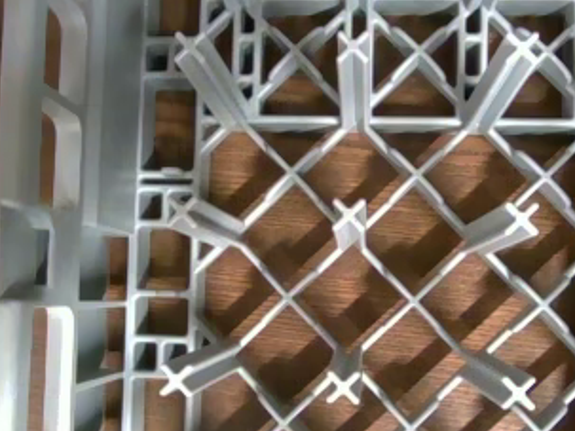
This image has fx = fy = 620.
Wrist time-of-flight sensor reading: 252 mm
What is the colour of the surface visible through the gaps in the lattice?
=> The surface visible through the gaps is brown.
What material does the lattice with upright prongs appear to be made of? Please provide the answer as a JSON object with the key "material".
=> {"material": "plastic"}
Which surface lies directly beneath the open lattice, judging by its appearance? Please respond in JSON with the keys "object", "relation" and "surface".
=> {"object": "open lattice", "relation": "on", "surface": "wood-grain surface"}
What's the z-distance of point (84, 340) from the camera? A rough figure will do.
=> 25 cm
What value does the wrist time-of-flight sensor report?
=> 252 mm
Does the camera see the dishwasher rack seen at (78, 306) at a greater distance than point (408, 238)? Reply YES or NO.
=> NO
